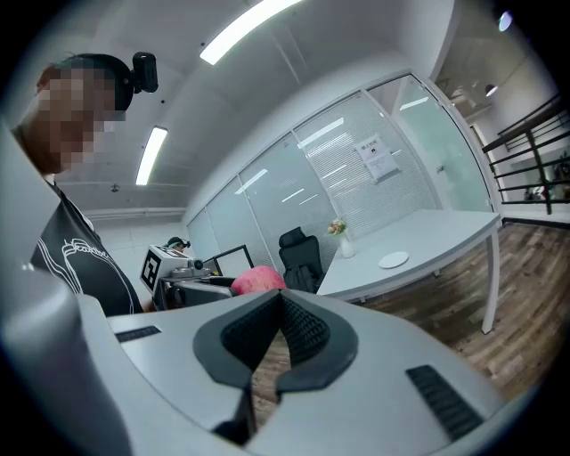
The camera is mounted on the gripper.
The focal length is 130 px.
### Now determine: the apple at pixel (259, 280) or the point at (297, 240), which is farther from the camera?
point at (297, 240)

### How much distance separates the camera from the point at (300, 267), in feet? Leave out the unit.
4.6

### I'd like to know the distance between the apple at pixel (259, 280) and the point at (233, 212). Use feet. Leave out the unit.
7.5

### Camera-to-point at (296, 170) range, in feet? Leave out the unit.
5.5

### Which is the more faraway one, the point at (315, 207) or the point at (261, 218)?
point at (261, 218)

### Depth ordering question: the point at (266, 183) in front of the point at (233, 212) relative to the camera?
Yep

